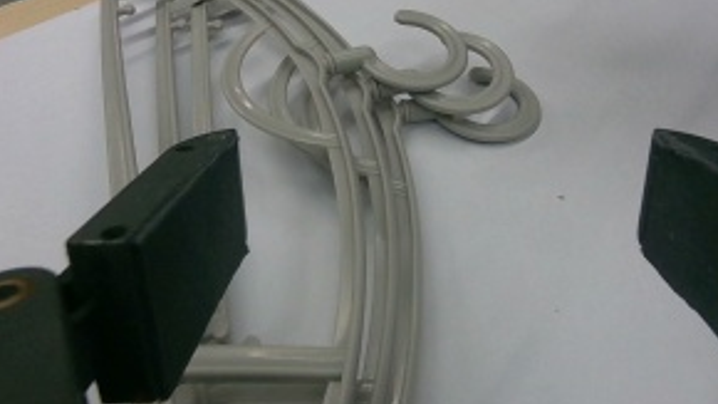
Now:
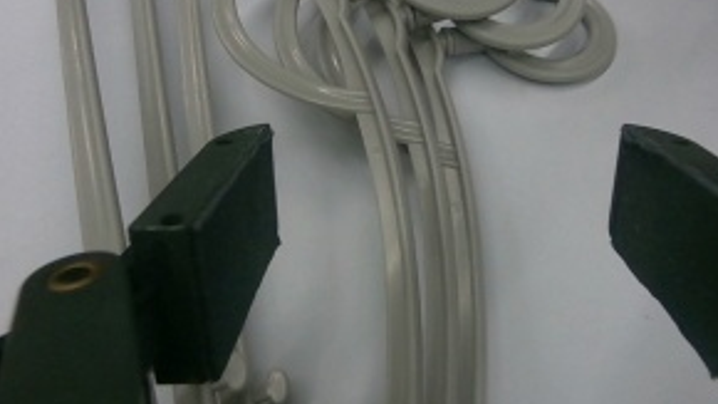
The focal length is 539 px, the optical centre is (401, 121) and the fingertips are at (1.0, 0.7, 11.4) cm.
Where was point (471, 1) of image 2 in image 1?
[422, 76]
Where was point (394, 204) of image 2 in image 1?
[353, 219]
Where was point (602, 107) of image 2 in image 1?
[529, 161]
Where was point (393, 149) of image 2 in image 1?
[355, 178]
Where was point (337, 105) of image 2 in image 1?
[313, 142]
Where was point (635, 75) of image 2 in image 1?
[556, 138]
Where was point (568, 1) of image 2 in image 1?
[499, 78]
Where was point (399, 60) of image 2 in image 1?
[364, 118]
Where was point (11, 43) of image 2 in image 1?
[54, 109]
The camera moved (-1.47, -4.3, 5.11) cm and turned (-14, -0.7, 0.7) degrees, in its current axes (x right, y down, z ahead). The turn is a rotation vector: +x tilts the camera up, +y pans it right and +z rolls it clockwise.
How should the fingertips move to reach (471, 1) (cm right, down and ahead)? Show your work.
Same point in image 1: (422, 76)
Lens distortion: small
Without the rotation = (422, 76) rotated by (14, 0.7, -0.7) degrees = (428, -63)
Parallax in y = -63 - 1 = -64 px
Pixels from centre = -63 - 121 = -184 px
Depth = (focal length · move down - pixels from centre · move ahead) / parallax = (539 · (-4.3) - (-184) · 5.11) / (-64) = (-2317.7 - (-940.24)) / (-64) = -1377.46 / (-64) = 21.5 cm
Right of the camera = (x - centre x) · depth / focal length = (471 - 401) · 21.5 / 539 = 2.8 cm
Down from the camera = (y - centre y) · depth / focal length = (1 - 121) · 21.5 / 539 = -4.8 cm
Offset = (right, down, depth) - fingertips = (2.8, -4.8, 21.5) - (1.0, 0.7, 11.4) = (1.8, -5.5, 10.1) cm
Between the fingers? no
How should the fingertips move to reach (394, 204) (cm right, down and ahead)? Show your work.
Same point in image 1: (353, 219)
Lens distortion: small
Without the rotation = (353, 219) rotated by (14, 0.7, -0.7) degrees = (361, 87)
Parallax in y = 87 - 204 = -117 px
Pixels from centre = 87 - 121 = -34 px
Depth = (focal length · move down - pixels from centre · move ahead) / parallax = (539 · (-4.3) - (-34) · 5.11) / (-117) = (-2317.7 - (-173.74)) / (-117) = -2143.96 / (-117) = 18.3 cm
Right of the camera = (x - centre x) · depth / focal length = (394 - 401) · 18.3 / 539 = -0.2 cm
Down from the camera = (y - centre y) · depth / focal length = (204 - 121) · 18.3 / 539 = 2.8 cm
Offset = (right, down, depth) - fingertips = (-0.2, 2.8, 18.3) - (1.0, 0.7, 11.4) = (-1.2, 2.1, 6.9) cm
Between the fingers? no
